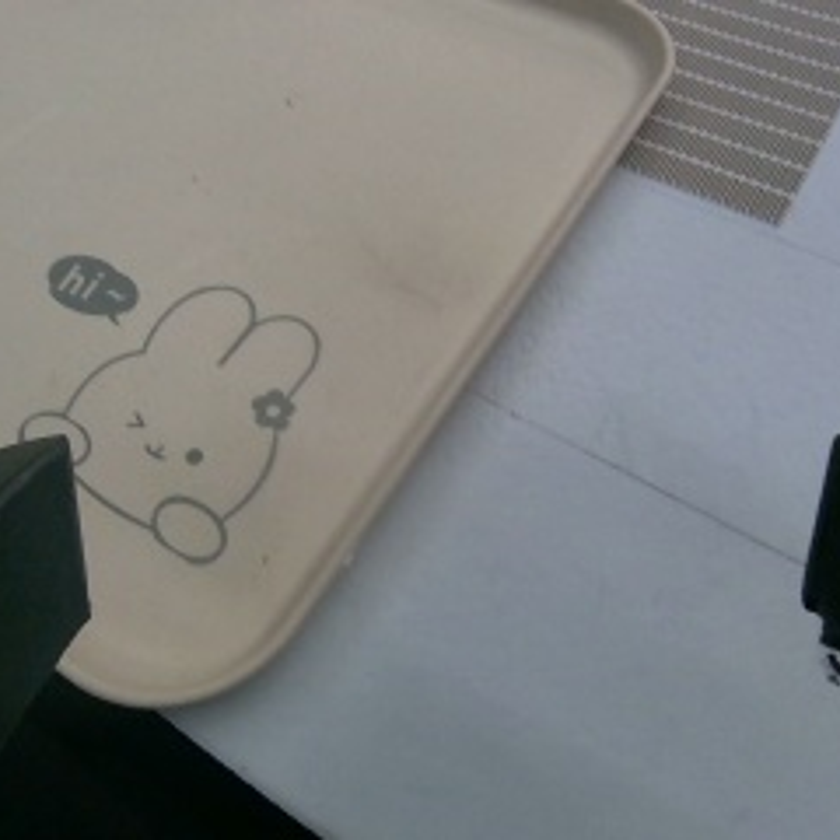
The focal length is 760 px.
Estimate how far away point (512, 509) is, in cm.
18.9
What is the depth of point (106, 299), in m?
0.225
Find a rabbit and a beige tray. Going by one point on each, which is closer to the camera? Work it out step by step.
Rabbit: pixel (176, 418), depth ≈ 20.4 cm
Beige tray: pixel (159, 229), depth ≈ 23.7 cm
Comparison: 20.4 < 23.7
Answer: rabbit
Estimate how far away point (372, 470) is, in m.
0.194
